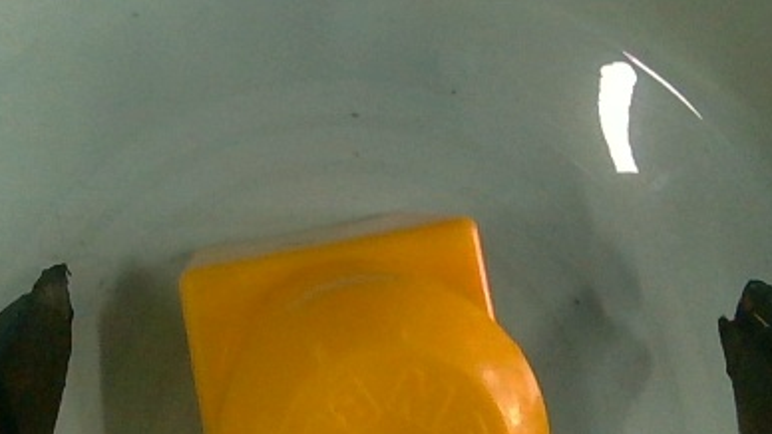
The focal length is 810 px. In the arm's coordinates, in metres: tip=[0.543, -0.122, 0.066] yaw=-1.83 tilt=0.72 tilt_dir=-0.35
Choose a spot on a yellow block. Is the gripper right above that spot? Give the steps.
Yellow block: at (367, 415)
Spot straight below the gripper: (397, 323)
Offset right in the picture ≈ -0.006 m
Offset up in the picture ≈ -0.007 m
Picture right, in the arm's axes = (cos(yaw), sin(yaw)) = (cos(-1.83), sin(-1.83)) = (-0.256, -0.967)
Picture up, in the arm's axes = (-sin(yaw), cos(yaw)) = (0.967, -0.256)
Move = offset right · picture right + offset up · picture up = -0.006 · (-0.256, -0.967) + (-0.007) · (0.967, -0.256) = (-0.005, 0.008) m
Target = tip + move = (0.543, -0.122) + (-0.005, 0.008) = (0.538, -0.114) m
Distance to move = √((-0.005)² + 0.008²) = 0.009 m
Lined up (within 0.02 m)? 0.009 < 0.02, so yes
